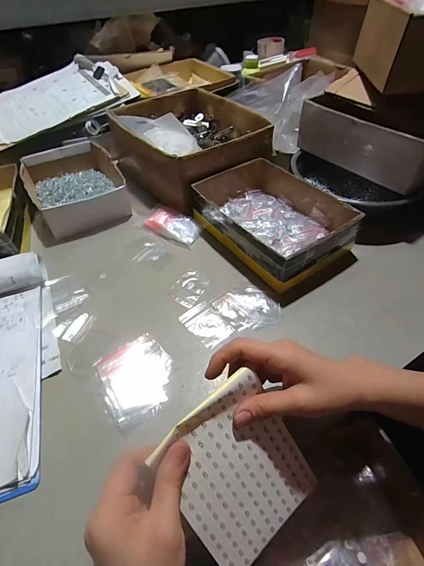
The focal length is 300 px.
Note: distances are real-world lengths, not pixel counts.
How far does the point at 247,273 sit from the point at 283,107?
447 mm

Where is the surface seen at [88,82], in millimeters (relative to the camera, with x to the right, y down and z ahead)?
(-309, -500, 737)

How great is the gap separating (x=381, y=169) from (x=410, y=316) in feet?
0.848

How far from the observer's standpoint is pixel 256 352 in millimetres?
275

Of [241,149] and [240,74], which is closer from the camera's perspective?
[241,149]

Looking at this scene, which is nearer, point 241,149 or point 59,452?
point 59,452

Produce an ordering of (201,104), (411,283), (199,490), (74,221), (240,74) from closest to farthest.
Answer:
(199,490)
(411,283)
(74,221)
(201,104)
(240,74)

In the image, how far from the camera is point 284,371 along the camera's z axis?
0.274 m

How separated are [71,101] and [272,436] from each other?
806mm

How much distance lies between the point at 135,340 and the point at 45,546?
215 mm

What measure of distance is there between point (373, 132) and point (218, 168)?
267mm

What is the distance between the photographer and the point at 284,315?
42.5cm

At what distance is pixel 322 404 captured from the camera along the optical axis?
0.269 meters

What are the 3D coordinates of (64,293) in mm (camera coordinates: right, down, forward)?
(-228, 17, 455)

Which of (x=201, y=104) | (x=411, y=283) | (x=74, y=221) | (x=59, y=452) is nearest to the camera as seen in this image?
(x=59, y=452)

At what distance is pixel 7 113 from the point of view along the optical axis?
68.1cm

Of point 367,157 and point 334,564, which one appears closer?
point 334,564

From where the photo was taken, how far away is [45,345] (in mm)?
396

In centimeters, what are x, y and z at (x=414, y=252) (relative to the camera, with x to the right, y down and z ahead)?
(34.9, -5.2, 50.9)

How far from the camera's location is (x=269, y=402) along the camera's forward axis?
0.275 meters

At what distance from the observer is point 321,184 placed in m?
0.611

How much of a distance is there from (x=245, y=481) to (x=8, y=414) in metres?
0.271

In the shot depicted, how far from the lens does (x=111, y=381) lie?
1.187 ft
